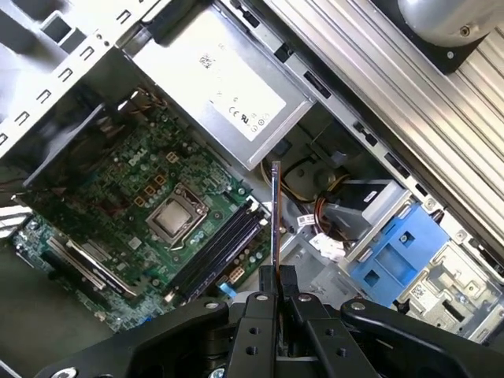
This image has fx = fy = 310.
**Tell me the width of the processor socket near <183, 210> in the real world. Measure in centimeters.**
6.7 centimeters.

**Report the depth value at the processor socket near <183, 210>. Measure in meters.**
0.386 meters.

